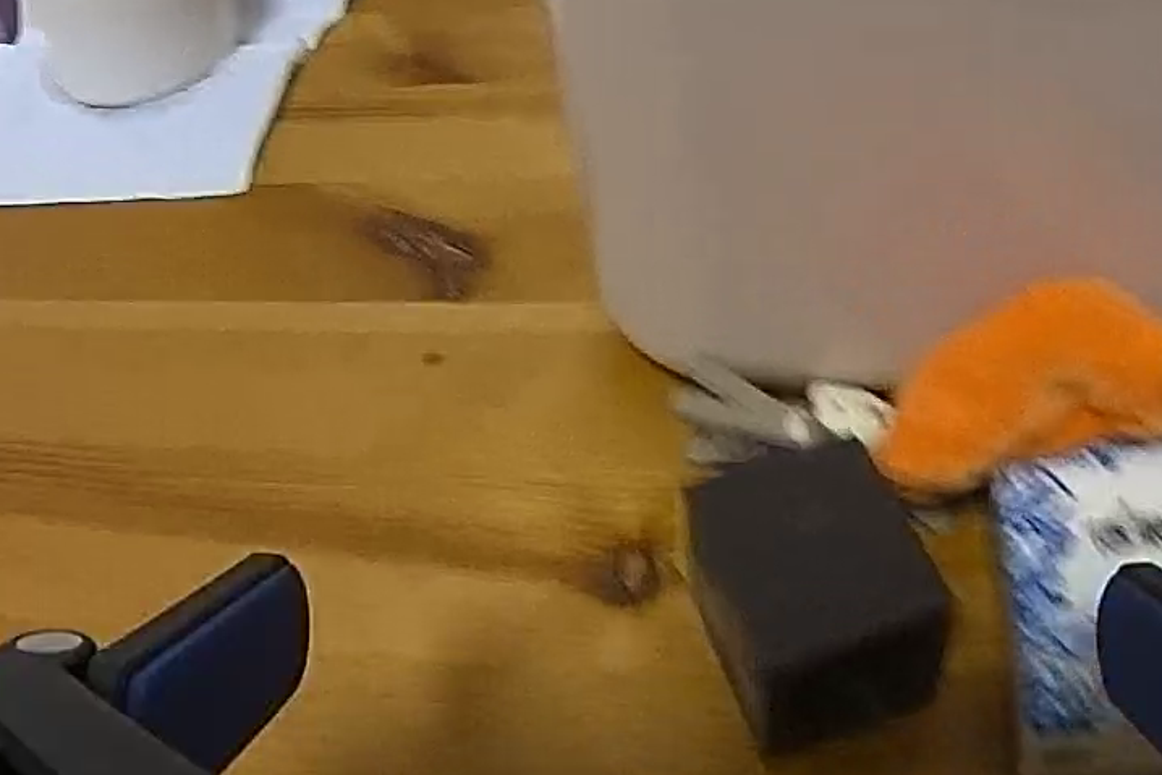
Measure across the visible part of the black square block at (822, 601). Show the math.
Physical span ≈ 4.9 cm
Opposite edges: (760, 455), (874, 722)
Apparent span = √((874 − 760)² + (722 − 455)²) = 290 px
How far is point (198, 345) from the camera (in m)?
0.273
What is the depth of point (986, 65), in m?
0.189
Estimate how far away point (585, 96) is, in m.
0.214
